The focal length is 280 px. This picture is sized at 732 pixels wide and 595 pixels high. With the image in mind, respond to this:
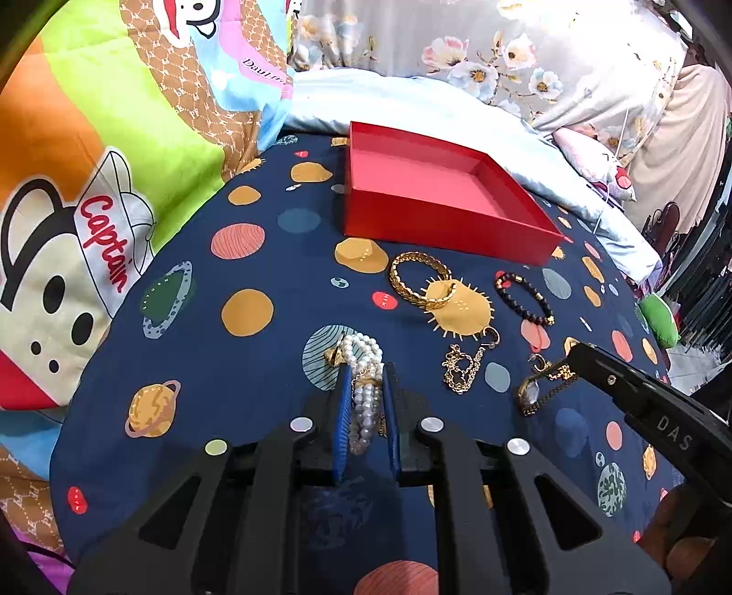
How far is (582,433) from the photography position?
0.16m

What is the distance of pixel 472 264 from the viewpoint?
264 millimetres

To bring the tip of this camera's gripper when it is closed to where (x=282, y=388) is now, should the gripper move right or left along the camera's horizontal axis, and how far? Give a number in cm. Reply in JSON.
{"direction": "left", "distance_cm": 4.8}

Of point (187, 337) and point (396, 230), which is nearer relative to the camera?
point (187, 337)

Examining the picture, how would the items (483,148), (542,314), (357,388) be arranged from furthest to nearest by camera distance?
1. (483,148)
2. (542,314)
3. (357,388)

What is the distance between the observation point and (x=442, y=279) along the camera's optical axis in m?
0.24

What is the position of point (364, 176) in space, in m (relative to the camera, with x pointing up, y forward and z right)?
(0.156, 0.341, -0.002)

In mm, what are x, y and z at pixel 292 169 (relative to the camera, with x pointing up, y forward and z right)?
(164, 327, -94)

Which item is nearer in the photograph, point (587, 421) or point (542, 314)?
point (587, 421)

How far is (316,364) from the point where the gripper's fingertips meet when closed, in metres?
0.05

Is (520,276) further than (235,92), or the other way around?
(235,92)

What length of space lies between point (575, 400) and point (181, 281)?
339mm

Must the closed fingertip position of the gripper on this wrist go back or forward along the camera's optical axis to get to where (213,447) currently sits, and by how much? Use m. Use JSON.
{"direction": "back", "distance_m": 0.073}

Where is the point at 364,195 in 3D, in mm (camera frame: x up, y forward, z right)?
(83, 219, -1)

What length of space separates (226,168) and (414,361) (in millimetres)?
311

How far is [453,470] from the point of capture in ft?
0.18

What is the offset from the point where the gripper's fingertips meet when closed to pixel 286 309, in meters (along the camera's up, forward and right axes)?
(0.026, 0.057, -0.054)

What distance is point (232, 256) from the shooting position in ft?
0.69

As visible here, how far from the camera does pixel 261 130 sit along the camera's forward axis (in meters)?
0.36

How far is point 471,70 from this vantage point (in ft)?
2.79

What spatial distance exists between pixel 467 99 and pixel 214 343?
1.27 m

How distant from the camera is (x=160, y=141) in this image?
17.3 centimetres

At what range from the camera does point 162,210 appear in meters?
0.19

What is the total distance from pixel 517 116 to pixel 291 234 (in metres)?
1.33

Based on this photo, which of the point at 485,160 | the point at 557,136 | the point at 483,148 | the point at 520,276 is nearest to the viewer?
the point at 520,276

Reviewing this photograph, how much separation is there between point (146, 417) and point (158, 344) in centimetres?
5.1

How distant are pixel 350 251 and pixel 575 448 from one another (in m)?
0.26
